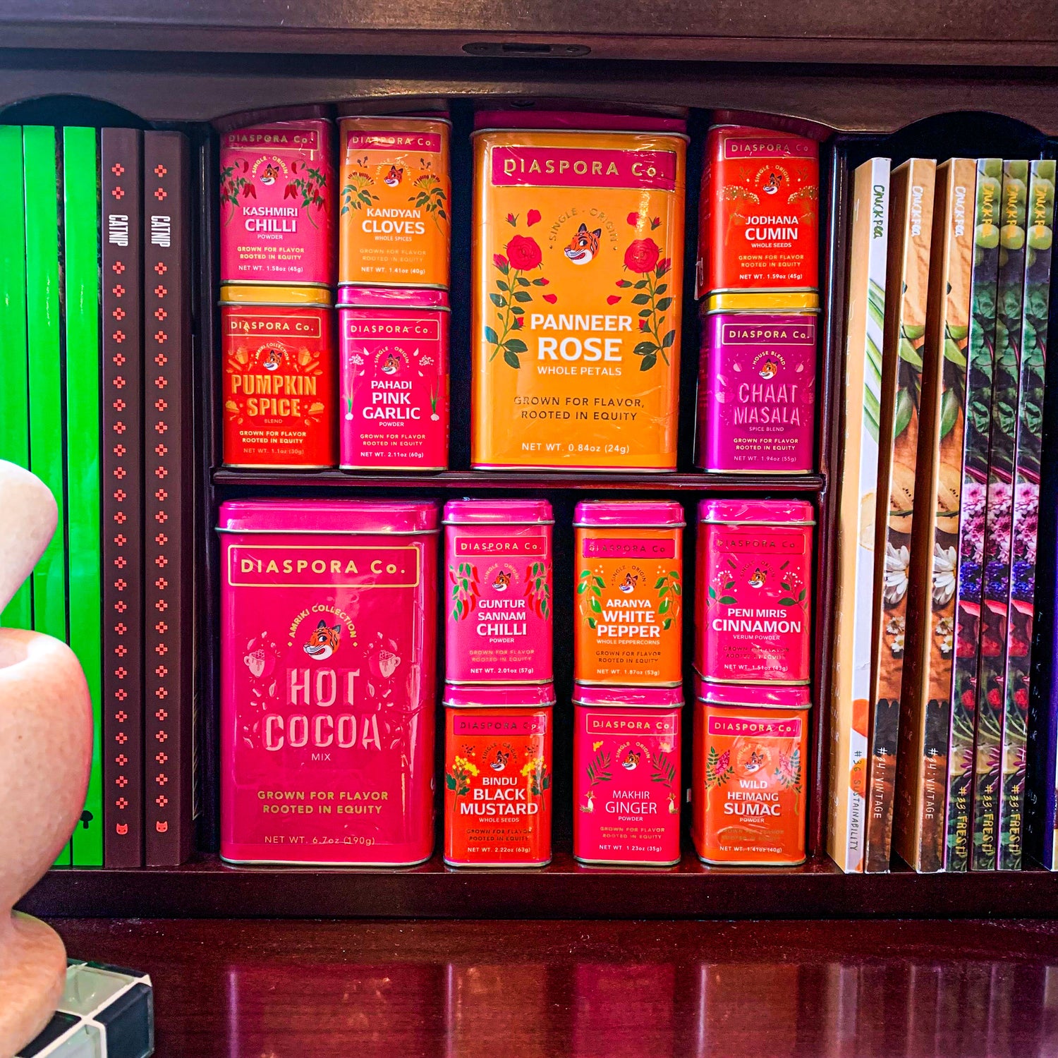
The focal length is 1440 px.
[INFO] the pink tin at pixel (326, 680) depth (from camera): 53.7 centimetres
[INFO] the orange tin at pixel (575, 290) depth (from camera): 54.3 centimetres
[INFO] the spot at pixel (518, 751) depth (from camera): 54.1 centimetres
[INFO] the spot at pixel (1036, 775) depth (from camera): 55.4 centimetres
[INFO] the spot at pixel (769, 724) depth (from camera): 54.4 centimetres
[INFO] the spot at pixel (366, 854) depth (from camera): 54.1 centimetres
